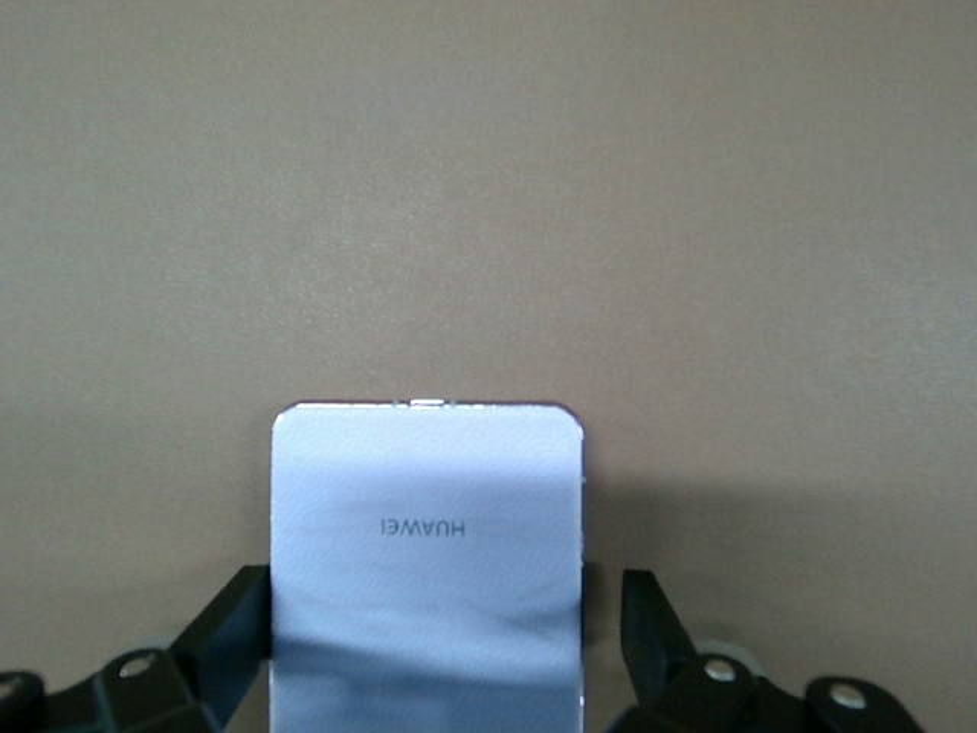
- Sideways and up-down adjustment to point the claw at the phone @ (429, 535)? Roughly is fine. Write numbers in words.
- Left zero inches and up one inch
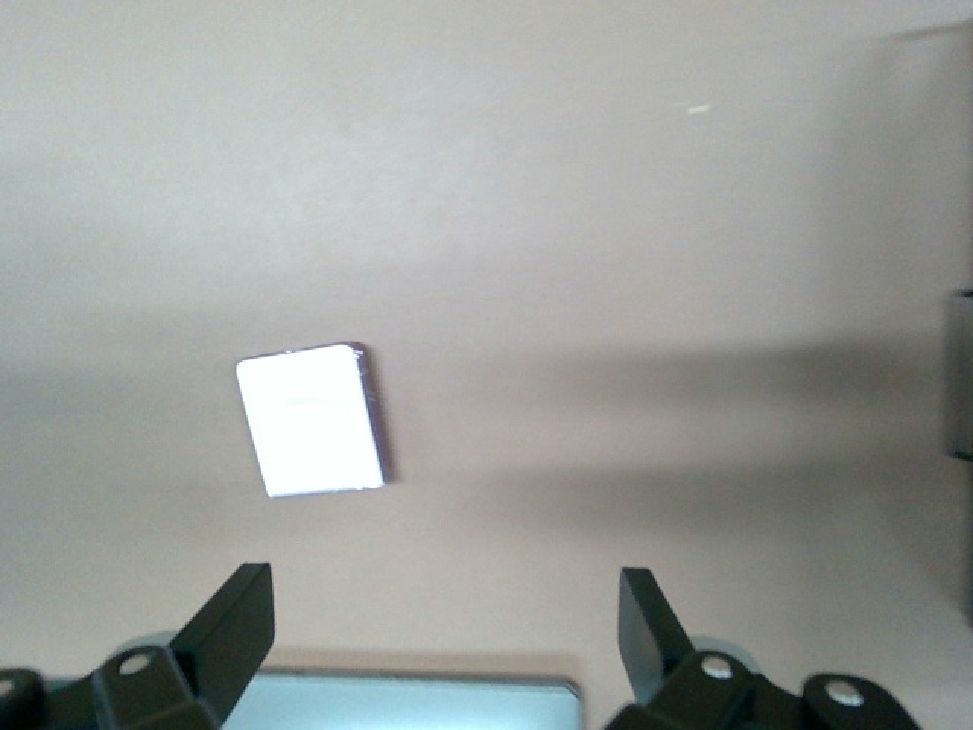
- Sideways and up-down adjustment to point the claw at the phone? Roughly is fine. Write numbers in words.
- Left four inches and up zero inches
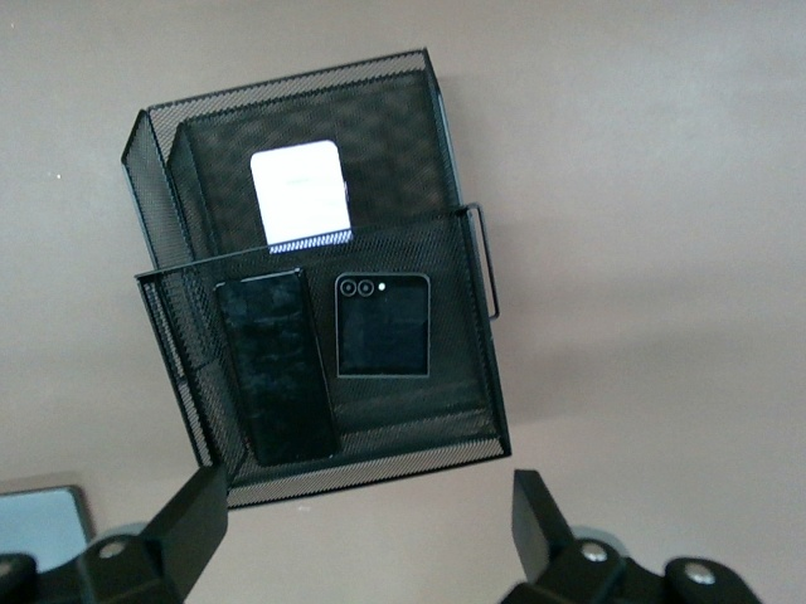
- Sideways and up-down adjustment to point the claw at the lilac phone @ (300, 191)? Roughly is fine. Write numbers in words.
- Left three inches and up five inches
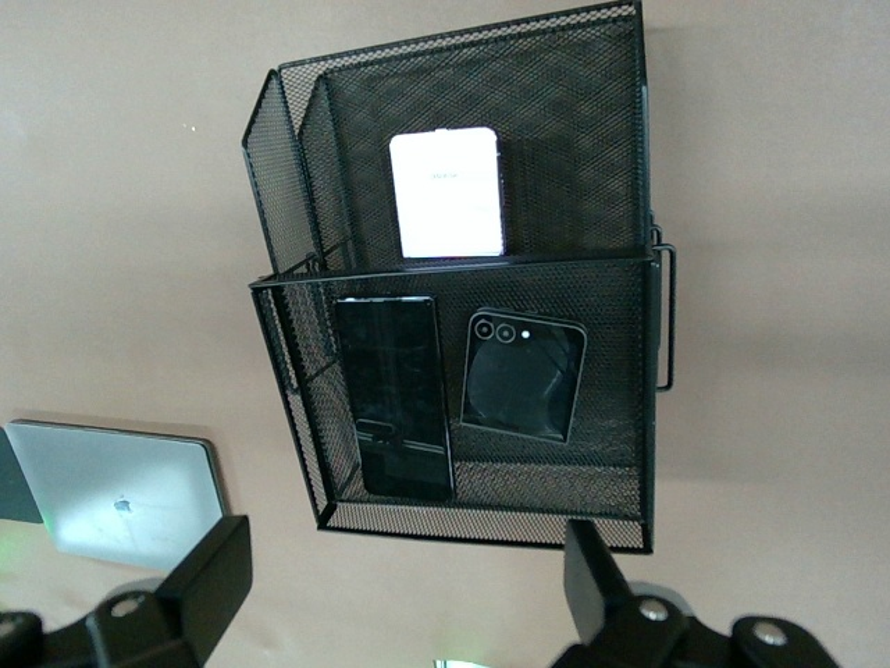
- Sideways and up-down adjustment to point the claw at the small squarish black folded phone @ (520, 373)? Roughly is fine. Write numbers in words.
- Right two inches and up one inch
